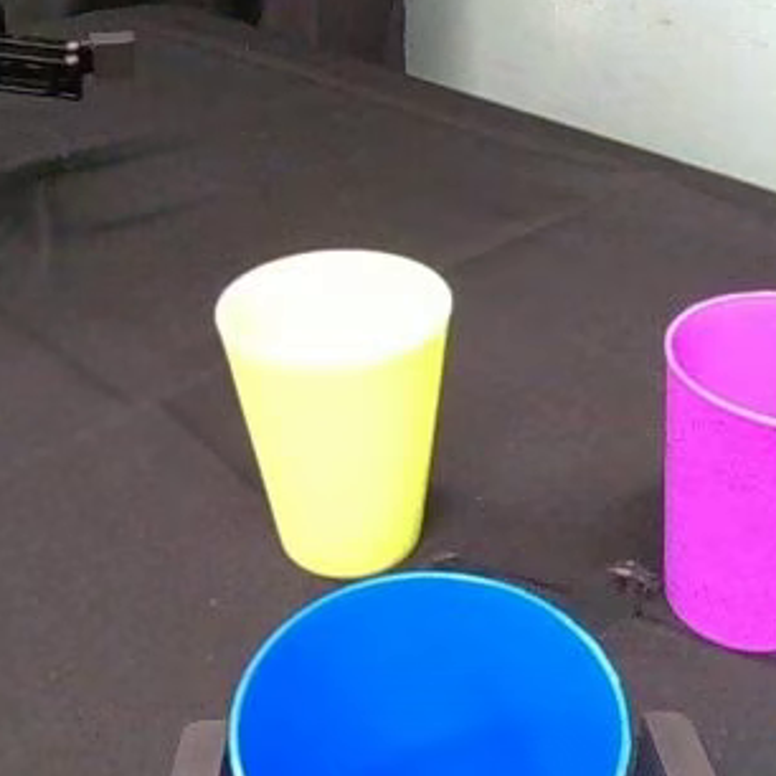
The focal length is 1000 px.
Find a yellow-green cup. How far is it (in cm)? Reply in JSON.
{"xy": [330, 333], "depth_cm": 30.2}
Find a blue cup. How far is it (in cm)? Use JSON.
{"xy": [432, 739], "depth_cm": 20.4}
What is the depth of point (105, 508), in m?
0.33
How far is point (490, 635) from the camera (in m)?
0.19
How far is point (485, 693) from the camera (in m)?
0.20
